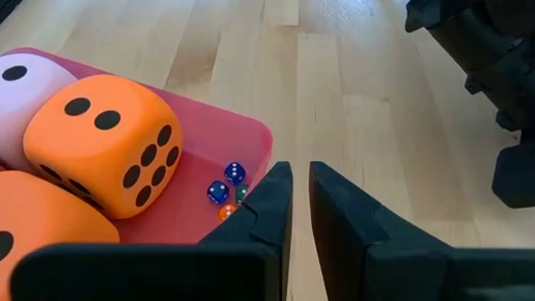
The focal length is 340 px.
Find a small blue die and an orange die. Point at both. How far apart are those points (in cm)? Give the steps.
Small blue die: pixel (218, 190), depth ≈ 26.3 cm
Orange die: pixel (103, 136), depth ≈ 21.0 cm
Difference in the image plane ≈ 7.9 cm
Depth difference = 26.3 − 21.0 = 5.3 cm
Total distance = √(difference in the image plane² + depth difference²) = √(7.9² + 5.3²) = 9.5 cm
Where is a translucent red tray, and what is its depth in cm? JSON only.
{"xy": [227, 138], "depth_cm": 30.1}
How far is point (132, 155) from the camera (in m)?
0.21
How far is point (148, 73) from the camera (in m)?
0.37
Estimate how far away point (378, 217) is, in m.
0.07
